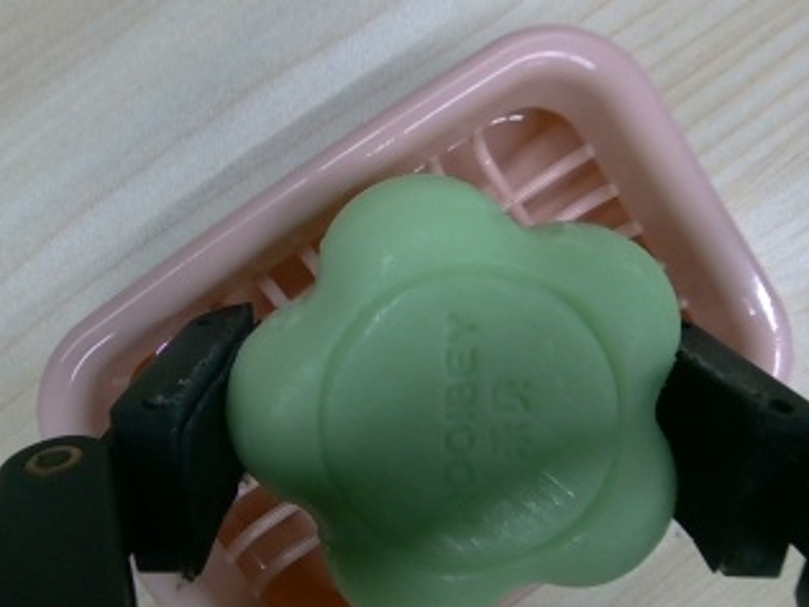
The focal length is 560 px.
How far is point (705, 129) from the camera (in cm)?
12.6
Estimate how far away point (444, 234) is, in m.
0.070
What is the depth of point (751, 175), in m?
0.128
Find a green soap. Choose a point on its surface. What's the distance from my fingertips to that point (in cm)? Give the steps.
Where the fingertips would meet: pixel (437, 339), depth: about 11.2 cm
Green soap: pixel (444, 390), depth: about 7.0 cm
Ahead = object depth - fingertip depth = 7.0 - 11.2 = -4.2 cm
Right of the fingertips: about -0.3 cm
Down from the fingertips: about 0.4 cm
Total distance = sqrt(ahead^2 + right^2 + down^2) = sqrt((-4.2)^2 + (-0.3)^2 + 0.4^2) = 4.2 cm
